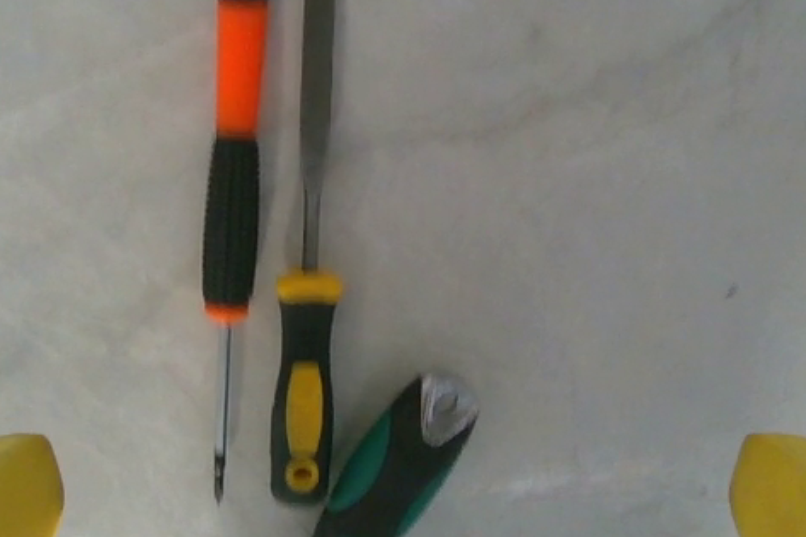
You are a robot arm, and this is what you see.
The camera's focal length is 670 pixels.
Depth estimate for the yellow-and-black handle at pixel x=310, y=294, please. (in centimeters) Reply in plain English.
The yellow-and-black handle at pixel x=310, y=294 sits 16.5 centimeters from the camera.

Measure the sideways offset of the yellow-and-black handle at pixel x=310, y=294 from the jaws. (in centimeters) Reply in plain English.
The left/right displacement of the yellow-and-black handle at pixel x=310, y=294 relative to the tool tip is 2.0 centimeters to the left.

